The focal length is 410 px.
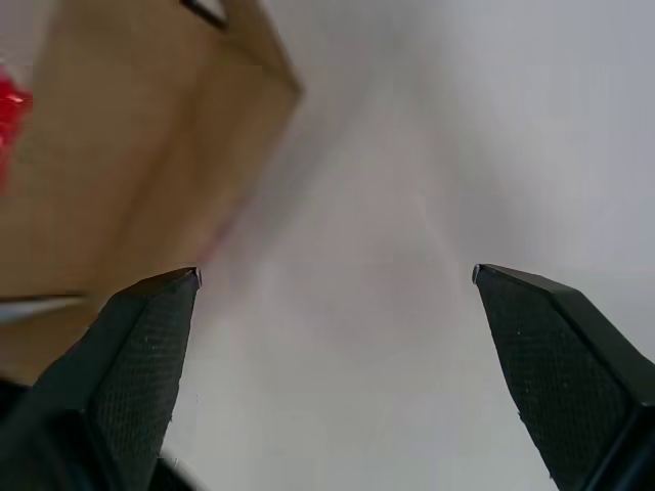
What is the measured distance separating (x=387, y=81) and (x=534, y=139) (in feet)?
0.177

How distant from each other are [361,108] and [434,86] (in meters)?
0.027

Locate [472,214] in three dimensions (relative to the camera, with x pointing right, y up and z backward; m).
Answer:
(0.048, 0.009, -0.128)

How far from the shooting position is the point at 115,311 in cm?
6.9

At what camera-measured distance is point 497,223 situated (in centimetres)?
12.4

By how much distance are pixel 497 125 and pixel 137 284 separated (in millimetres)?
112

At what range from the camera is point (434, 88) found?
0.446 ft

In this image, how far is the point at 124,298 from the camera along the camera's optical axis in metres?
0.073

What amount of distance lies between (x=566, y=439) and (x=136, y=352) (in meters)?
0.073

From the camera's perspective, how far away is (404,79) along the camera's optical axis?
5.55 inches

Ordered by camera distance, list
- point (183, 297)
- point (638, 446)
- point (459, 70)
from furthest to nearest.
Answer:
point (459, 70), point (183, 297), point (638, 446)

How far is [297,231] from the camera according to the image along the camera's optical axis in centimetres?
16.2

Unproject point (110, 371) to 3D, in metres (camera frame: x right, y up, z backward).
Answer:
(-0.030, -0.019, -0.058)

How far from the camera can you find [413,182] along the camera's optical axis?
0.457 feet

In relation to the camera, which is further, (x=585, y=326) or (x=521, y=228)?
(x=521, y=228)

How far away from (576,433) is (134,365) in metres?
0.073

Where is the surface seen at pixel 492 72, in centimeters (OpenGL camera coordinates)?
(5.4, 5.4, -12.6)

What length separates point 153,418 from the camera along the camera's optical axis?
71 mm

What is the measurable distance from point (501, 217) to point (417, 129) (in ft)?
0.136

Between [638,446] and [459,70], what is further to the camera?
[459,70]

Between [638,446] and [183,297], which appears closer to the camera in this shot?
[638,446]

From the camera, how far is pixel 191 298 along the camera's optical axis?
0.097 meters

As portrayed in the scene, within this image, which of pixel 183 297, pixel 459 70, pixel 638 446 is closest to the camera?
pixel 638 446
